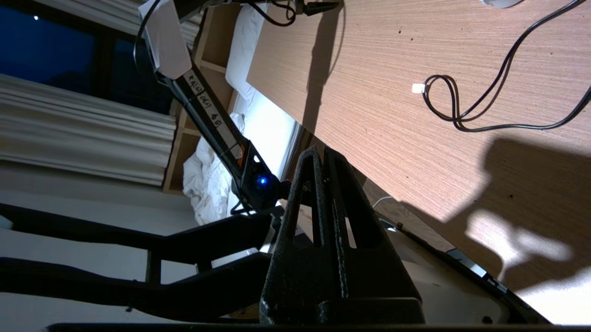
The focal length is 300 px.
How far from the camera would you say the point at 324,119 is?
Maybe 61.6 cm.
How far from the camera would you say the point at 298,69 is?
Maybe 77.9 cm.
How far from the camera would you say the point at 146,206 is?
Maybe 235.3 cm.
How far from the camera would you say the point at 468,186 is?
Maybe 31.8 cm.
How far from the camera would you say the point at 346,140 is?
Maybe 53.0 cm.
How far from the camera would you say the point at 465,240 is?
Maybe 31.0 cm.
